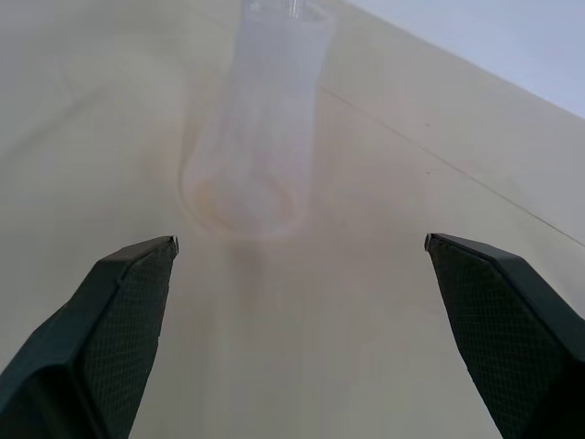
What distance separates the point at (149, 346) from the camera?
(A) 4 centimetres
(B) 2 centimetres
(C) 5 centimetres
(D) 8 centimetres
(D) 8 centimetres
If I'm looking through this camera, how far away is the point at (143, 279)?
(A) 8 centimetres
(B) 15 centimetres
(A) 8 centimetres
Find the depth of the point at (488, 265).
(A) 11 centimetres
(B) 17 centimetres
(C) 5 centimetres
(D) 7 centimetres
(D) 7 centimetres
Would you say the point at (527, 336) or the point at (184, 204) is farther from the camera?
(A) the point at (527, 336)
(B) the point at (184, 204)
(B) the point at (184, 204)
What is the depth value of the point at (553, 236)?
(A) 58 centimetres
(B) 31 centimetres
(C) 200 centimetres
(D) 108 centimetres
(B) 31 centimetres
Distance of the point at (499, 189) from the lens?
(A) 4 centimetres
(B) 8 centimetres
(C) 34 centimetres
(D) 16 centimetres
(C) 34 centimetres
